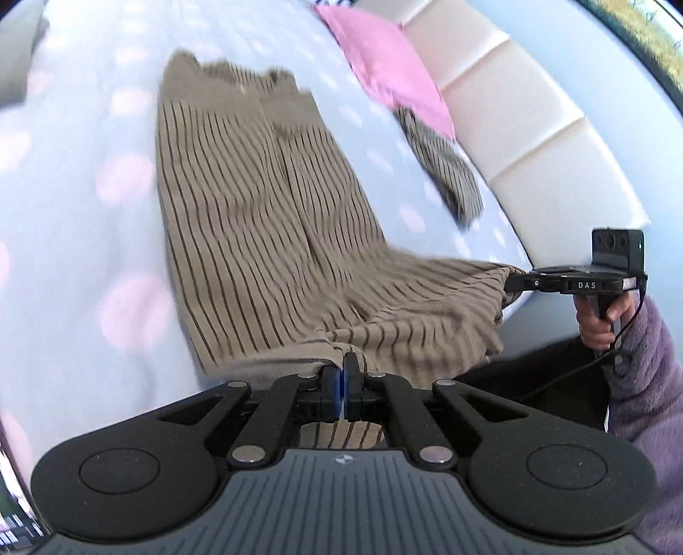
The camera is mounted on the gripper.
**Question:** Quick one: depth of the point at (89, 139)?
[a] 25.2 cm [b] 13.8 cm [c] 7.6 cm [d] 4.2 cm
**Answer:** a

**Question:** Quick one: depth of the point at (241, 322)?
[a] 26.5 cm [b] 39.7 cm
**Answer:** a

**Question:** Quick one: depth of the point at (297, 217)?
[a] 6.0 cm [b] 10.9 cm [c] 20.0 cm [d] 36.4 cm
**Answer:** d

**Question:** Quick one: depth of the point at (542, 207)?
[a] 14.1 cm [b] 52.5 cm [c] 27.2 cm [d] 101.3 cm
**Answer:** d

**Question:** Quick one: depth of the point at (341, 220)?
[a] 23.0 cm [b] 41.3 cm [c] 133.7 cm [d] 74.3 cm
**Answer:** b

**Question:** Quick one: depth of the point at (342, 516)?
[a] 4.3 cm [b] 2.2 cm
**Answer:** a

